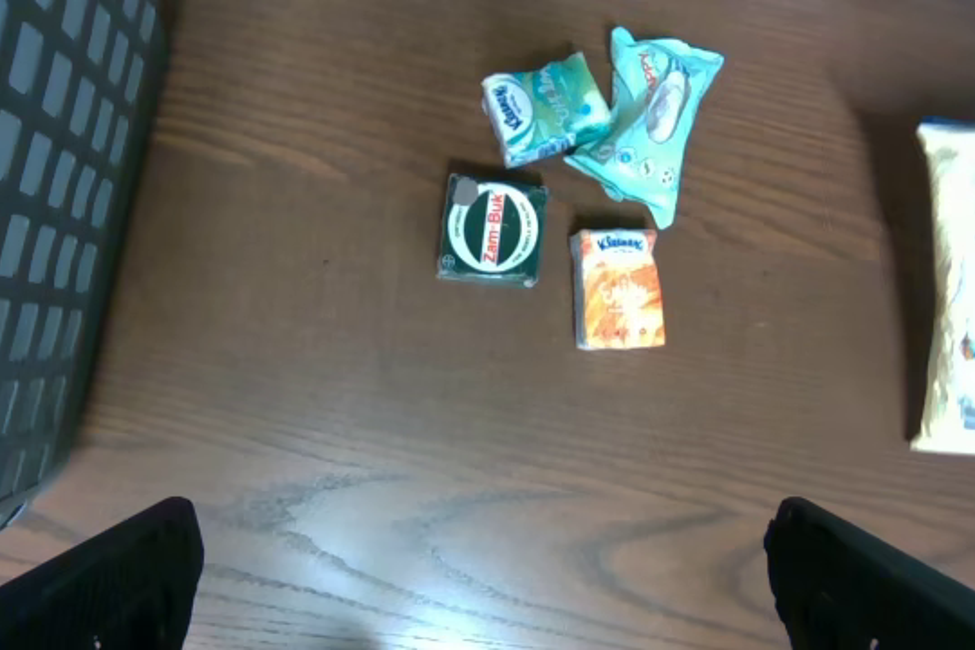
The forward distance from the fingertips along the gripper's axis to the green box @ (497, 208) is 28.6 cm.
The gap between the jaw tips and the orange pack @ (616, 278) is about 28.1 cm.
Relative to the gripper, the green box @ (497, 208) is on the right.
